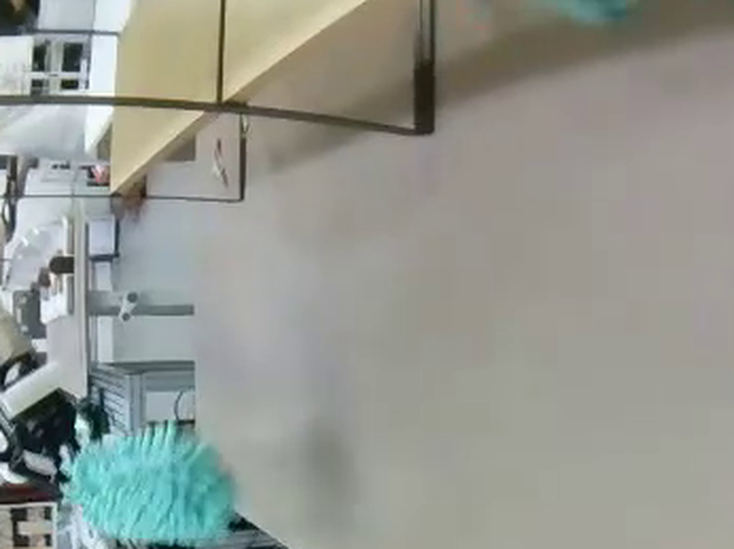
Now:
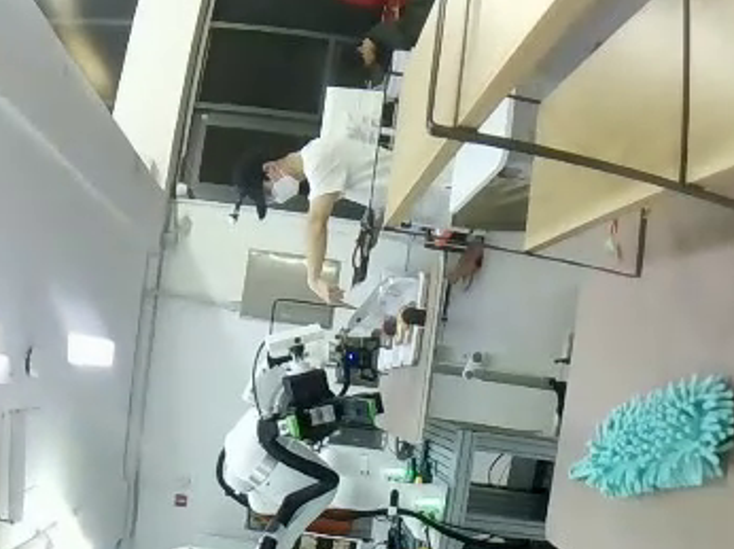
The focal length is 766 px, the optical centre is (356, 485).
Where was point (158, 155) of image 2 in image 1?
out of view
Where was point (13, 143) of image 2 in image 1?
out of view
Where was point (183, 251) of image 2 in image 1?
out of view
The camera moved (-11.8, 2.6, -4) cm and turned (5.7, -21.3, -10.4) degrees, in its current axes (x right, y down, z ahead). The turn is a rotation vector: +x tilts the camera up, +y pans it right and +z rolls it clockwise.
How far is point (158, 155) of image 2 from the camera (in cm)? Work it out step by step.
In image 1: out of view, so can't triangulate
Estimated depth ≈ 550.9 cm
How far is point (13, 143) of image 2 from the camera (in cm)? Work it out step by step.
In image 1: out of view, so can't triangulate
Estimated depth ≈ 284.6 cm
